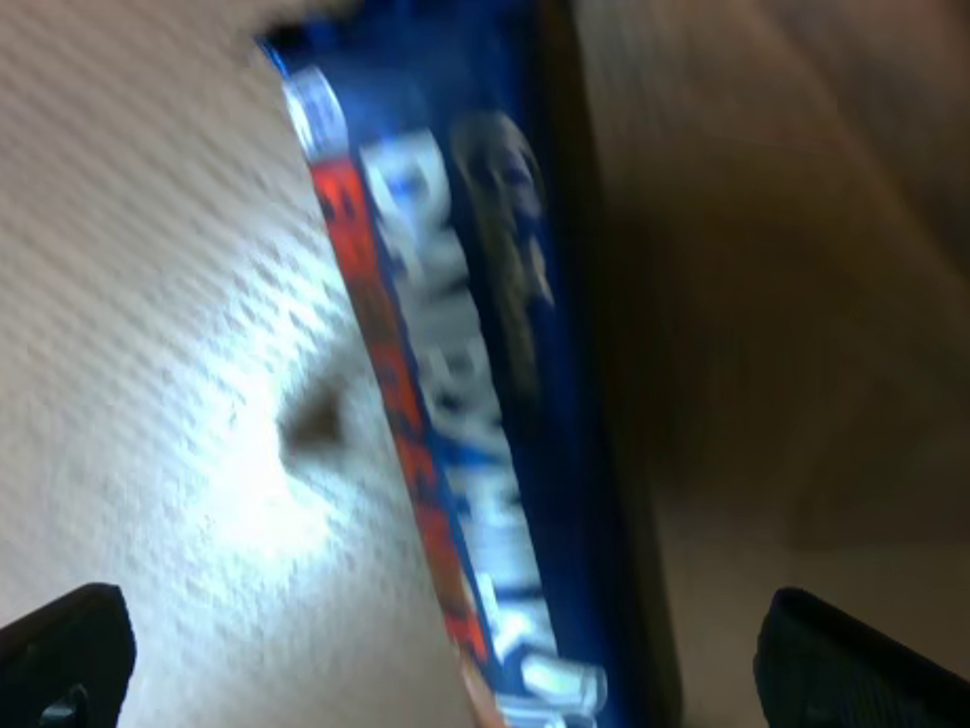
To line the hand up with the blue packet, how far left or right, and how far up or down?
left 0.1 in; up 2.7 in

